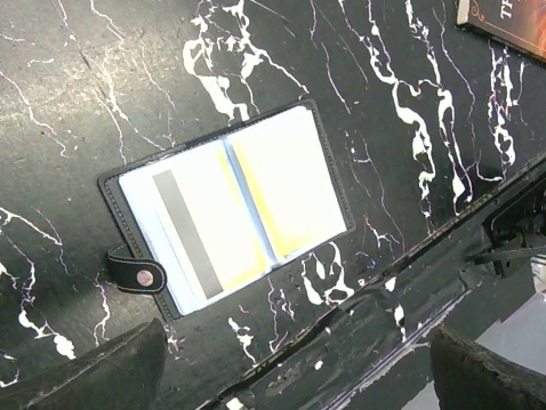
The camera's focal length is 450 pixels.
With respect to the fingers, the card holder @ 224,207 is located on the left.
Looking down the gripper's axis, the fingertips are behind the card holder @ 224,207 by 14.0 centimetres.
